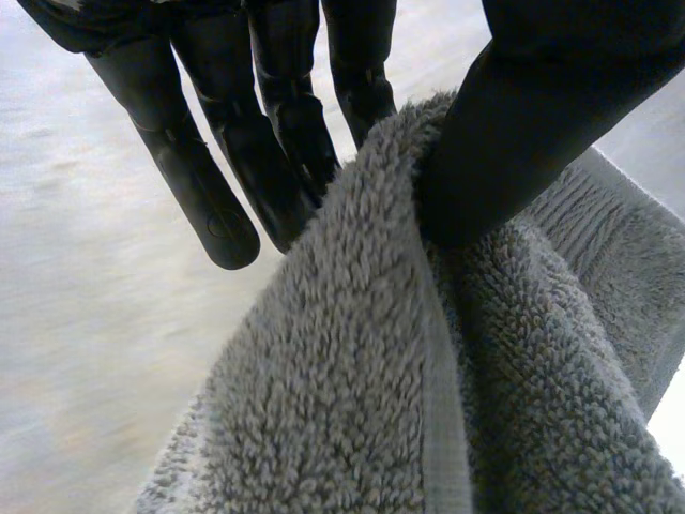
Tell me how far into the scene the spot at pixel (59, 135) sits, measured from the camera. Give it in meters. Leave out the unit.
0.620
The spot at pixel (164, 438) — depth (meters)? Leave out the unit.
0.547
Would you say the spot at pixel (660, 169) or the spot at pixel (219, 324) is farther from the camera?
spot at pixel (660, 169)
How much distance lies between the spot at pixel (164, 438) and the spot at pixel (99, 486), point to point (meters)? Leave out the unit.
0.089
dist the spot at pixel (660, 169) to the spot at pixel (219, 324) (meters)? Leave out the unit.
0.951
